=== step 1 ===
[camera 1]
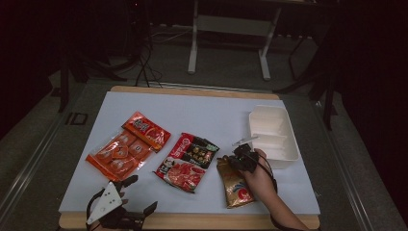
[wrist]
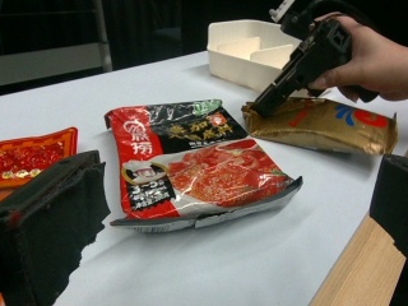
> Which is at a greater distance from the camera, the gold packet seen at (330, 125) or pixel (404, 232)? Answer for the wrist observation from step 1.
That's the gold packet seen at (330, 125).
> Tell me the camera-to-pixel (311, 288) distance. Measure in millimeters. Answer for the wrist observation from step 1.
Depth: 182 mm.
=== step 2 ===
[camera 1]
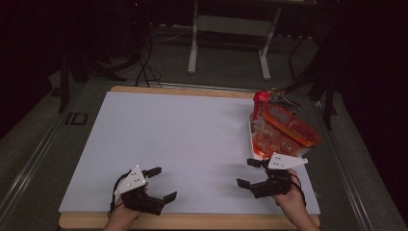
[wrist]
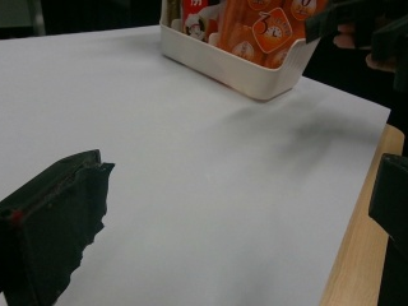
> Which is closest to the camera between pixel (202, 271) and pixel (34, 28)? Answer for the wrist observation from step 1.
Pixel (202, 271) is closest.
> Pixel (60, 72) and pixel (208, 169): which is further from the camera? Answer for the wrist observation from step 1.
pixel (60, 72)
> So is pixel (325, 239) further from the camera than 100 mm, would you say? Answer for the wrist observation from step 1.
Yes.
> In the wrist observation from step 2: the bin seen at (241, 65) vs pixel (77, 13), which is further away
Pixel (77, 13) is more distant.
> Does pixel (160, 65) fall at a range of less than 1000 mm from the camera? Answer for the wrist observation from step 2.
Yes.
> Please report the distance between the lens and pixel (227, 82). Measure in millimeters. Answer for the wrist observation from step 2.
About 410 mm from the camera.
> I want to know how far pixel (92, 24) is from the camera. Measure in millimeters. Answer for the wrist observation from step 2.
About 2344 mm.
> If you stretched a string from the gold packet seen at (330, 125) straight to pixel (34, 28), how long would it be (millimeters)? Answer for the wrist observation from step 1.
Close to 2040 mm.
